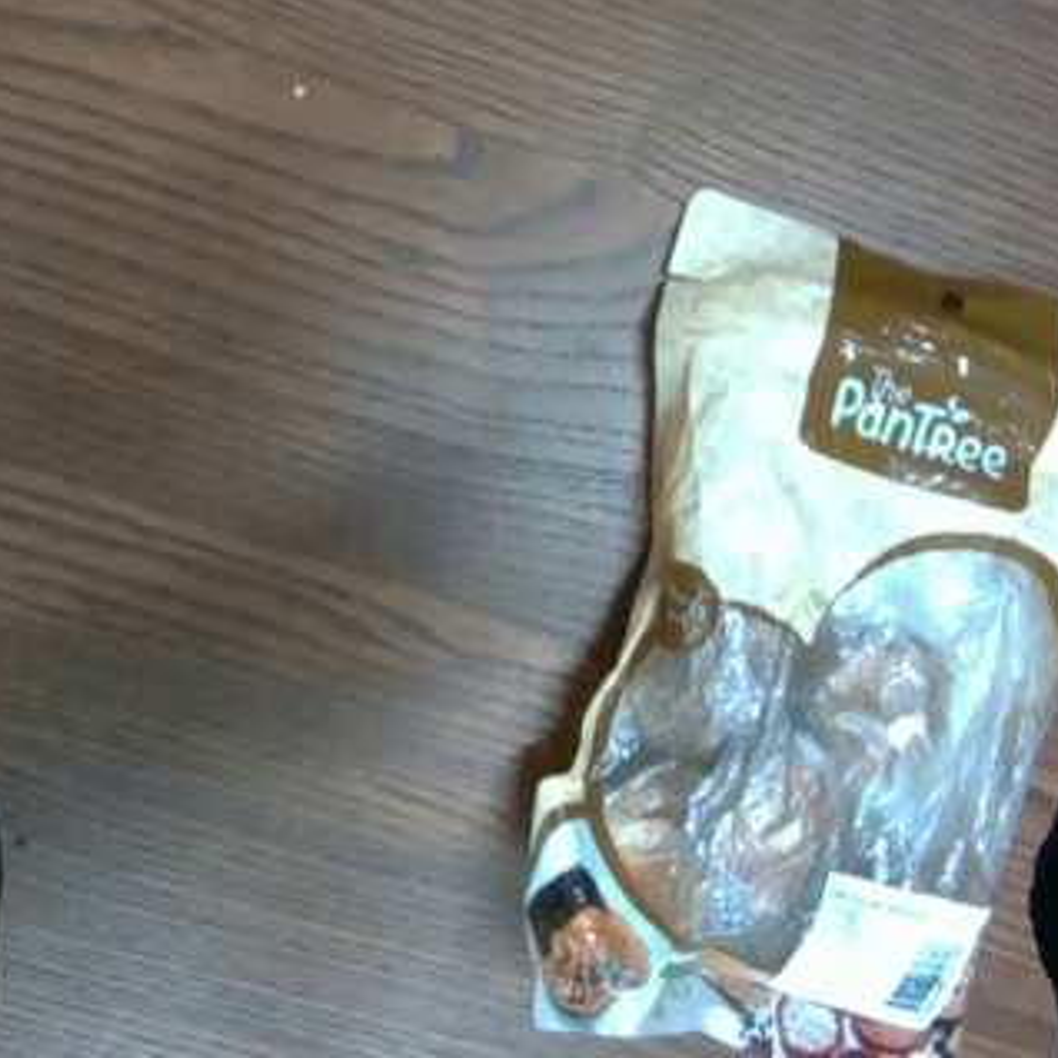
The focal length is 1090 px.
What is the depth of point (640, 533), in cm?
30.4
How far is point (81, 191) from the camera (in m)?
0.284
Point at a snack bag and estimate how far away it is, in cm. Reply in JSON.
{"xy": [923, 424], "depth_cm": 28.8}
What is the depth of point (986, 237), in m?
0.310
